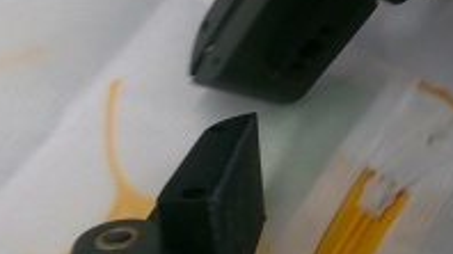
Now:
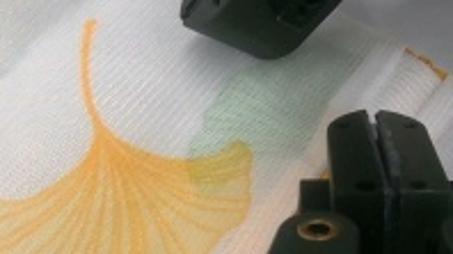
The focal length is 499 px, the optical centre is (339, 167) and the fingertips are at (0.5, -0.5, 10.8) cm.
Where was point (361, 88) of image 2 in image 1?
[374, 128]
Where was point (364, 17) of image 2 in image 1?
[380, 52]
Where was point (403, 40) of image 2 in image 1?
[418, 74]
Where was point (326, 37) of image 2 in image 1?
[342, 74]
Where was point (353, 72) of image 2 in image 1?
[367, 111]
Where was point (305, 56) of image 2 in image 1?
[319, 97]
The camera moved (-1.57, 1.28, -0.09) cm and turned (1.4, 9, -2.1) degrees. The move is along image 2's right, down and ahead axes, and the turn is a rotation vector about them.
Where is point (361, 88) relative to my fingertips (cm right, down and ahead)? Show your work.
In image 1: (374, 128)
Lens distortion: small
Without the rotation = (374, 128) rotated by (-1.4, -9, 2.1) degrees = (297, 140)
Parallax in x = 297 - 361 = -64 px
Pixels from centre = 297 - 339 = -42 px
Depth = (focal length · move right - pixels from centre · move ahead) / parallax = (499 · (-1.57) - (-42) · (-0.09)) / (-64) = (-783.43 - 3.78) / (-64) = -787.21 / (-64) = 12.3 cm
Right of the camera = (x - centre x) · depth / focal length = (361 - 339) · 12.3 / 499 = 0.5 cm
Down from the camera = (y - centre y) · depth / focal length = (88 - 167) · 12.3 / 499 = -1.9 cm
From the fingertips = (right, down, depth) - fingertips = (0.5, -1.9, 12.3) - (0.5, -0.5, 10.8) = (0.0, -1.4, 1.5) cm
Between the fingers? no
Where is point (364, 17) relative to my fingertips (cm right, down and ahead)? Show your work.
In image 1: (380, 52)
Lens distortion: small
Without the rotation = (380, 52) rotated by (-1.4, -9, 2.1) degrees = (305, 65)
Parallax in x = 305 - 364 = -59 px
Pixels from centre = 305 - 339 = -34 px
Depth = (focal length · move right - pixels from centre · move ahead) / parallax = (499 · (-1.57) - (-34) · (-0.09)) / (-59) = (-783.43 - 3.06) / (-59) = -786.49 / (-59) = 13.3 cm
Right of the camera = (x - centre x) · depth / focal length = (364 - 339) · 13.3 / 499 = 0.7 cm
Down from the camera = (y - centre y) · depth / focal length = (17 - 167) · 13.3 / 499 = -4.0 cm
From the fingertips = (right, down, depth) - fingertips = (0.7, -4.0, 13.3) - (0.5, -0.5, 10.8) = (0.2, -3.5, 2.5) cm
Between the fingers? no
